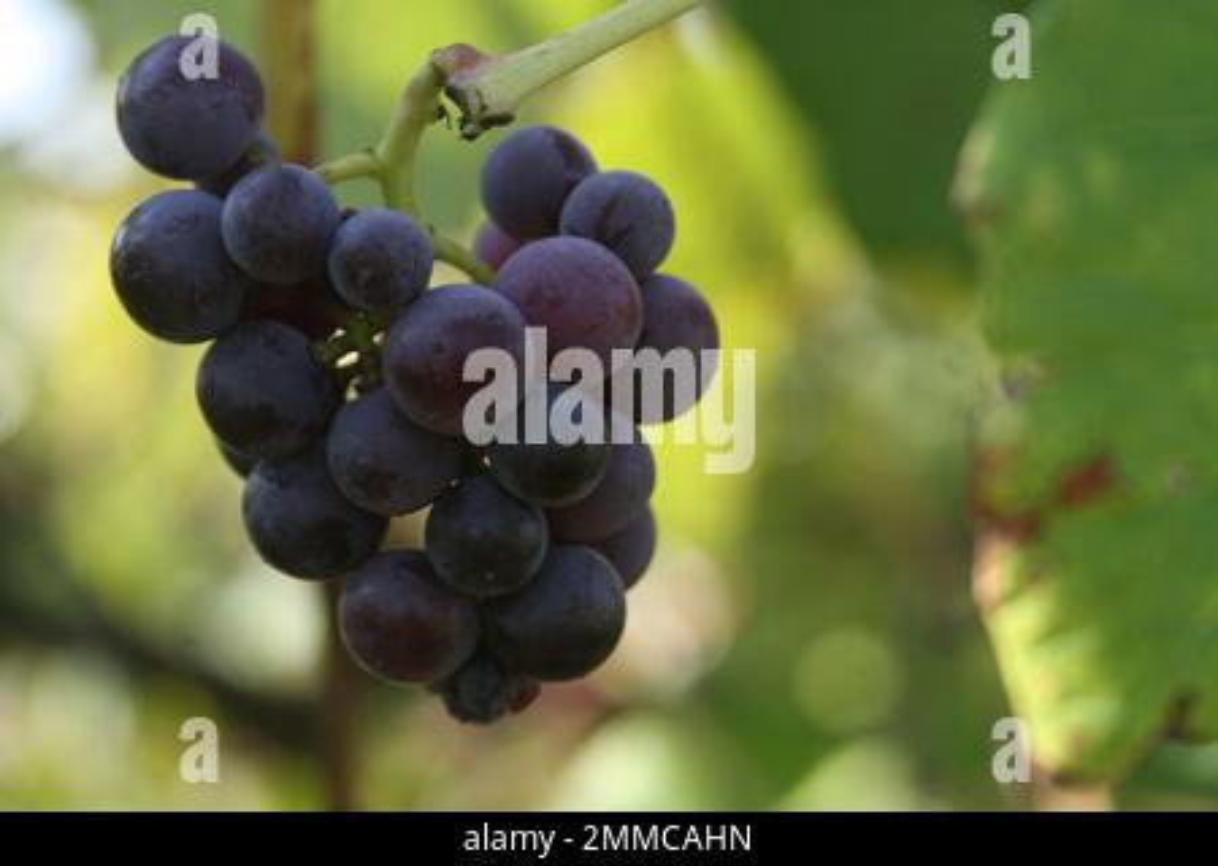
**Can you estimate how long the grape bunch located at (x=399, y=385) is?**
8.5 cm

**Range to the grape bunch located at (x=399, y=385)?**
32.1 cm

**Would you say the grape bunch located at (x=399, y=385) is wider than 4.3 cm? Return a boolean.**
true

